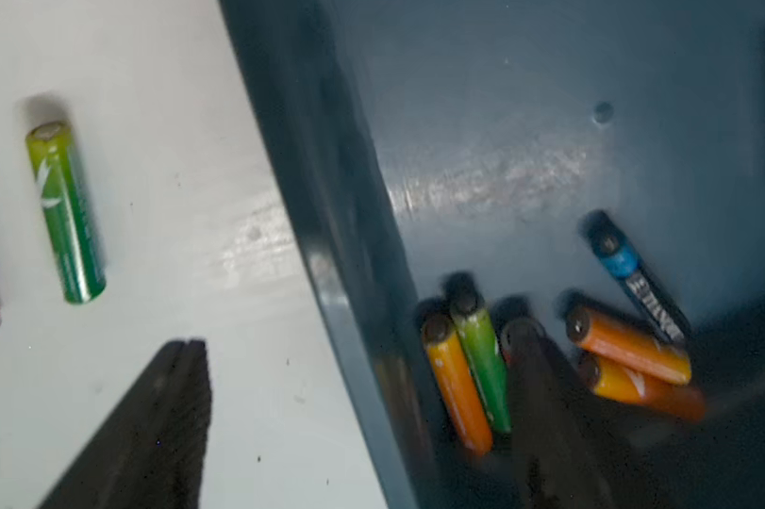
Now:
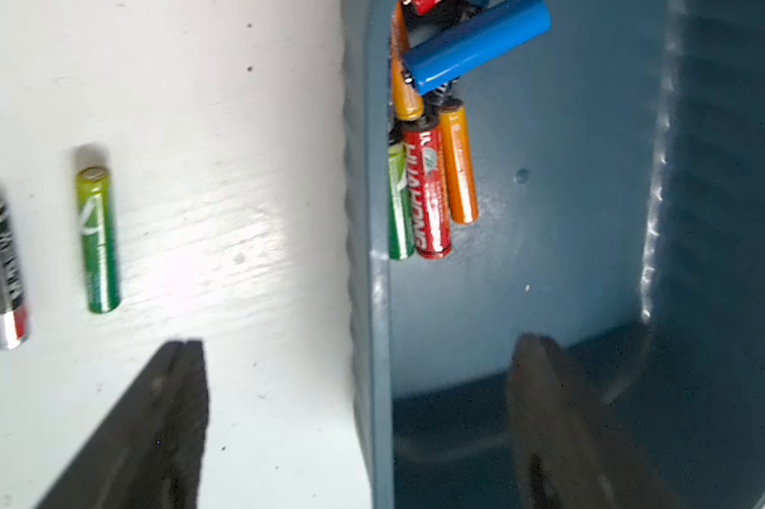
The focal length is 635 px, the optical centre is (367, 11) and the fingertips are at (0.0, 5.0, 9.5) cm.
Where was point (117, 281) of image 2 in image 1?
[97, 263]
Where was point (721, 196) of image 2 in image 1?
out of view
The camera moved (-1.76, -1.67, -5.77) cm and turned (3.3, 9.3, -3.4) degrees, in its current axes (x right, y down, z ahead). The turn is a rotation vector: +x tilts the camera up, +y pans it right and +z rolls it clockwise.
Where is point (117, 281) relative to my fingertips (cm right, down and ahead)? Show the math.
Match in image 1: (97, 263)
Lens distortion: small
Without the rotation = (97, 263) rotated by (-3.3, -9.3, 3.4) degrees = (-62, 310)
Shift in x = -62 − 117 = -179 px
Pixels from centre = -62 − 367 = -429 px
Depth = (focal length × move right − pixels from centre × move ahead) / shift = (635 × (-1.76) − (-429) × (-5.77)) / (-179) = (-1117.6 − 2475.33) / (-179) = -3592.93 / (-179) = 20.1 cm
Right of the camera ≈ -7.9 cm
Down from the camera ≈ 8.0 cm
Offset = (right, down, depth) − fingertips = (-7.9, 8.0, 20.1) − (0.0, 5.0, 9.5) = (-7.9, 3.0, 10.6) cm
Between the fingers? no
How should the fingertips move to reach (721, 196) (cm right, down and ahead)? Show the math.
Match in image 1: out of view, so can't triangulate
Depth ≈ 24.1 cm
Right of the camera ≈ 13.5 cm
Down from the camera ≈ 6.6 cm
Offset = (right, down, depth) − fingertips = (13.5, 6.6, 24.1) − (0.0, 5.0, 9.5) = (13.5, 1.6, 14.6) cm
Between the fingers? no
